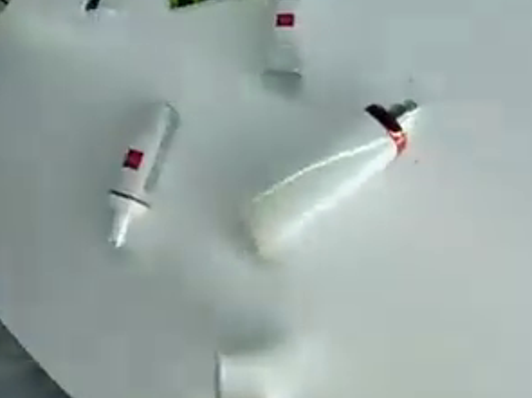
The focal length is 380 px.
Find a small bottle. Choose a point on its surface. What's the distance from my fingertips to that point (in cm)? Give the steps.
Where the fingertips would meet: at (268, 392), depth ≈ 12.8 cm
Small bottle: at (143, 162), depth ≈ 28.0 cm
Ahead = object depth − fingertip depth = 28.0 − 12.8 = 15.2 cm
Right of the fingertips ≈ -8.2 cm
Down from the fingertips ≈ -11.2 cm
Distance = √(ahead² + right² + down²) = √(15.2² + (-8.2)² + (-11.2)²) = 20.6 cm
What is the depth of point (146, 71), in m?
0.33
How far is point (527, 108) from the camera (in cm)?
24.6
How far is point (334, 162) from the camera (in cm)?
23.9
